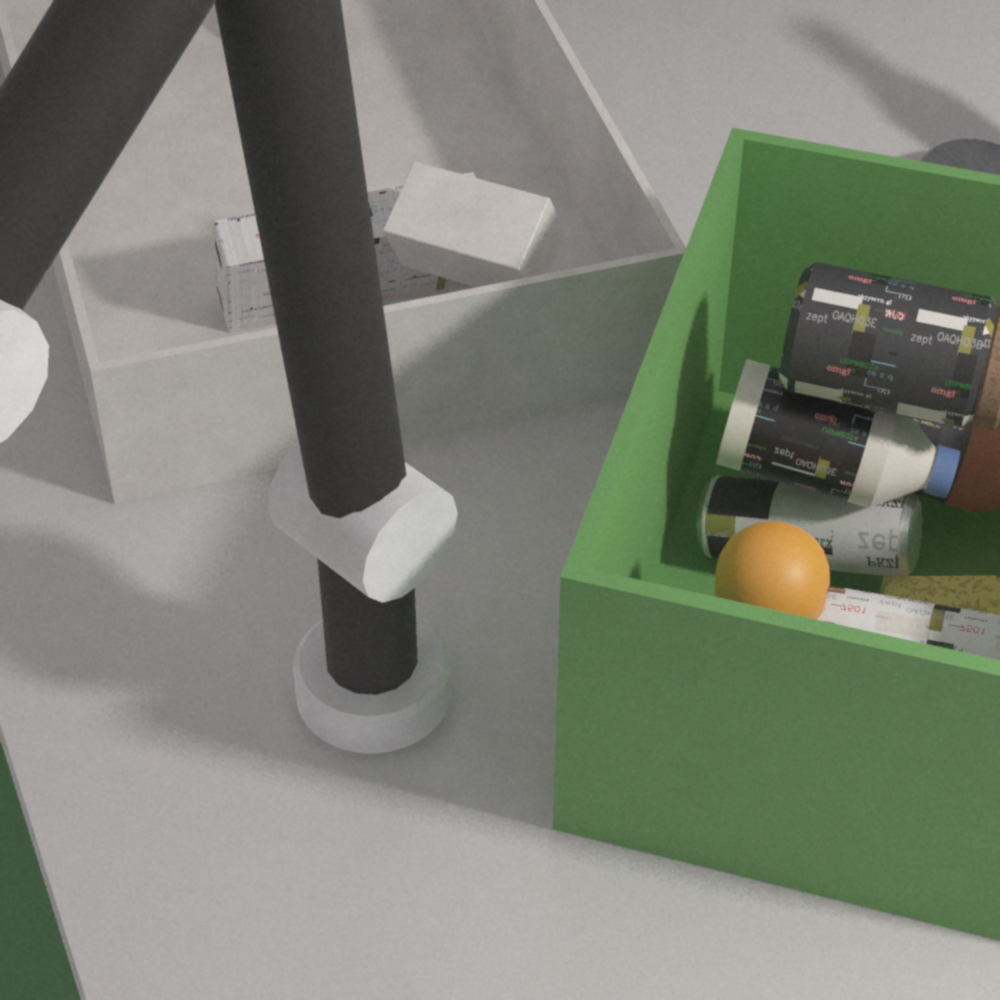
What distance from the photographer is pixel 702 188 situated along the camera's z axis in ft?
5.57

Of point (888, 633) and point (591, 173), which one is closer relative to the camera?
point (888, 633)

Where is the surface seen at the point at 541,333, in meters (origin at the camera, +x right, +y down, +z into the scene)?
(0.028, -0.112, 1.466)

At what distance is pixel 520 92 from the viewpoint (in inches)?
69.32

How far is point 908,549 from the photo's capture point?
134.1cm

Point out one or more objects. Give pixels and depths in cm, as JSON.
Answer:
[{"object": "box", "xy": [472, 228], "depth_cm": 145.8}, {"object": "jar", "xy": [894, 347], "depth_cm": 124.3}]

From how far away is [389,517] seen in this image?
1178 millimetres

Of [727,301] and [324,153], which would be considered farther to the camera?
[727,301]

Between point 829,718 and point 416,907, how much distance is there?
27.0cm

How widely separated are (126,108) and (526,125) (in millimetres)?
876

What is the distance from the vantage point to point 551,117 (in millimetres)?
1687

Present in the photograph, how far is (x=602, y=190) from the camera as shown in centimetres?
159.5

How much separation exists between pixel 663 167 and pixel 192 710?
0.63m

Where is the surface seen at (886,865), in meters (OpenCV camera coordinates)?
(0.213, 0.202, 1.206)

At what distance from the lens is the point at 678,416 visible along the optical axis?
4.442ft

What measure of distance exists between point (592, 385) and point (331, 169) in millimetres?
533

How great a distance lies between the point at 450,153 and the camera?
5.646 ft
